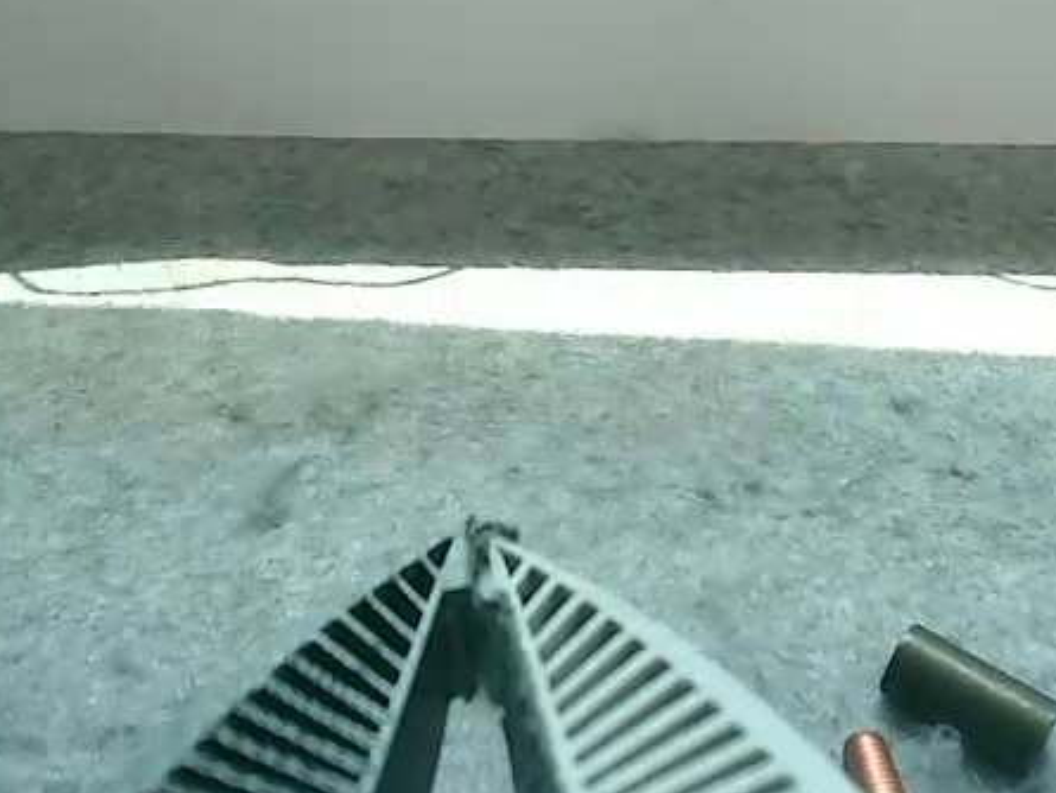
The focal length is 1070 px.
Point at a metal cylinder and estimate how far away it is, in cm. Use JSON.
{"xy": [1002, 718], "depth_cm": 22.7}
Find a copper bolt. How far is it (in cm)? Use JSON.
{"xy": [869, 765], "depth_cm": 22.6}
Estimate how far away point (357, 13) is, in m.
0.433
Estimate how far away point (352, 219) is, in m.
0.410
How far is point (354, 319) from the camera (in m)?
0.359
